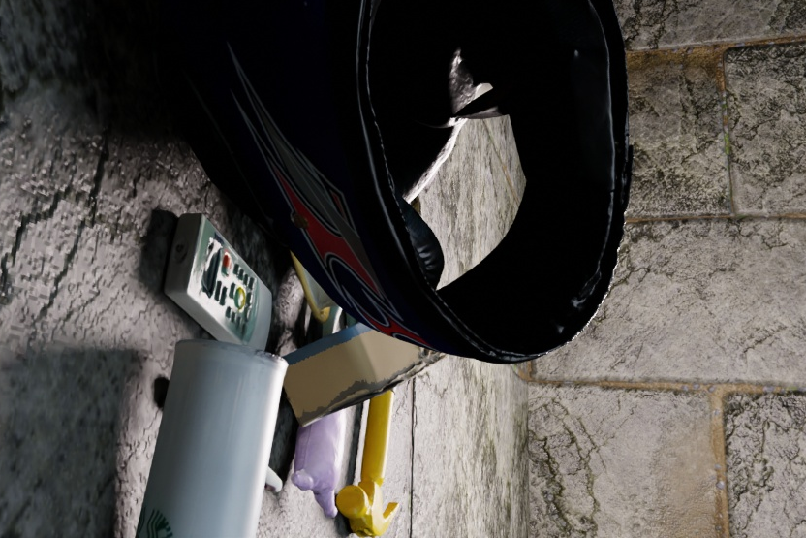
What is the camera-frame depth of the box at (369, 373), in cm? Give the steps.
Edges: (296, 417), (439, 353)
Real size parallel to the image plane ~ 12.9 cm
Apparent size = sqrt((439 - 296)**2 + (417 - 353)**2) = 157 px
Focal length ~ 890 px
Distance = focal length * real size / apparent size = 890 * 12.9 / 157 = 73.1 cm
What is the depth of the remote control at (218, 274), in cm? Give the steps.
Edges: (173, 239), (266, 348)
Real size parallel to the image plane ~ 9.6 cm
Apparent size = sqrt((266 - 173)**2 + (348 - 239)**2) = 143 px
Distance = focal length * real size / apparent size = 890 * 9.6 / 143 = 59.7 cm
